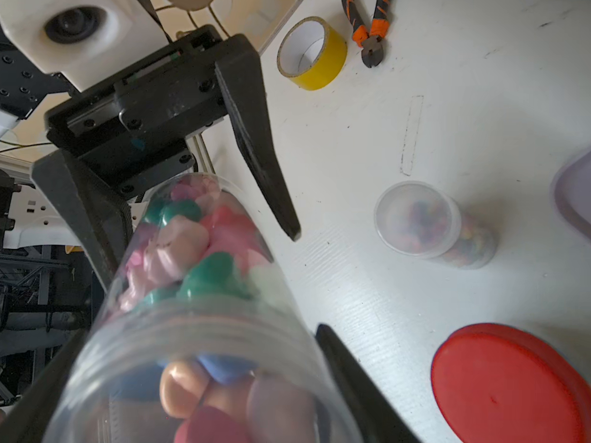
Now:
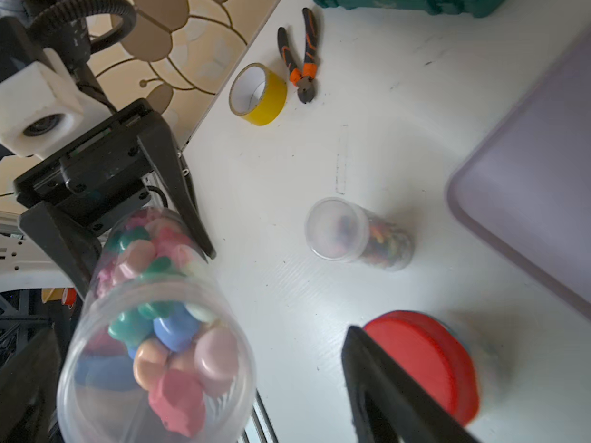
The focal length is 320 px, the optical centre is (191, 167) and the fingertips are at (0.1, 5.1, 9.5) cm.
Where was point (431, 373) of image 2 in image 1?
[548, 407]
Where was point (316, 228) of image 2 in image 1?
[386, 216]
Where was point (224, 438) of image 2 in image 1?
out of view
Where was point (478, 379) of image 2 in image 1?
out of view
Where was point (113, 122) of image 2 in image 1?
[183, 44]
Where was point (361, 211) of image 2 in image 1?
[453, 203]
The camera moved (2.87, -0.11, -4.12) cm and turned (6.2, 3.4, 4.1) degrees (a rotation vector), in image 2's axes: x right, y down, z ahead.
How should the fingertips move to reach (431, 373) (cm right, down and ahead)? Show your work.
Match in image 1: (548, 407)
Lens distortion: small
Corrected for the turn = (548, 407) rotated by (-6.2, -3.4, -4.1) degrees = (553, 420)
Parallax in x = 553 - 431 = 122 px
Pixels from centre = 553 - 191 = 362 px
Depth = (focal length * move right - pixels from centre * move ahead) / parallax = (320 * 2.87 - 362 * (-4.12)) / 122 = (918.4 - (-1491.44)) / 122 = 2409.84 / 122 = 19.8 cm
Right of the camera ~ 14.9 cm
Down from the camera ~ 12.0 cm
Offset = (right, down, depth) - fingertips = (14.9, 12.0, 19.8) - (0.1, 5.1, 9.5) = (14.8, 6.9, 10.3) cm
If I closed now, would that point be between the fingertips? no
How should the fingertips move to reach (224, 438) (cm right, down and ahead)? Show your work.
Match in image 1: out of view, so can't triangulate
Estimated depth ~ 10.3 cm
Right of the camera ~ 1.0 cm
Down from the camera ~ 8.2 cm
Offset = (right, down, depth) - fingertips = (1.0, 8.2, 10.3) - (0.1, 5.1, 9.5) = (0.9, 3.1, 0.8) cm
If I closed now, would that point be between the fingertips? no
